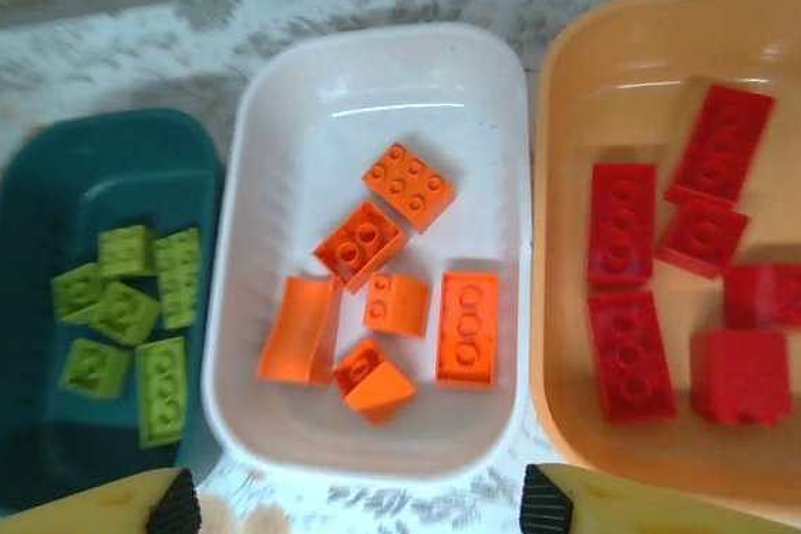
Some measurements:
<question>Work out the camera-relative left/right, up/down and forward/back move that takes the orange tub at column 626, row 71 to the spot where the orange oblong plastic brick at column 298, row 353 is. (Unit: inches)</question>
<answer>left: 7.2, down: 6.2, forward: 0.5</answer>
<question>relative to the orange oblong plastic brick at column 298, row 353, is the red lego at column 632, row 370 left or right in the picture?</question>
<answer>right</answer>
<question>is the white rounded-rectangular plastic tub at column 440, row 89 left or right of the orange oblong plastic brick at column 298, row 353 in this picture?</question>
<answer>right</answer>
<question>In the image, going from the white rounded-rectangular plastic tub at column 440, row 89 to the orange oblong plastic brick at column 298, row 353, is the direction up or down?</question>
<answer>down</answer>
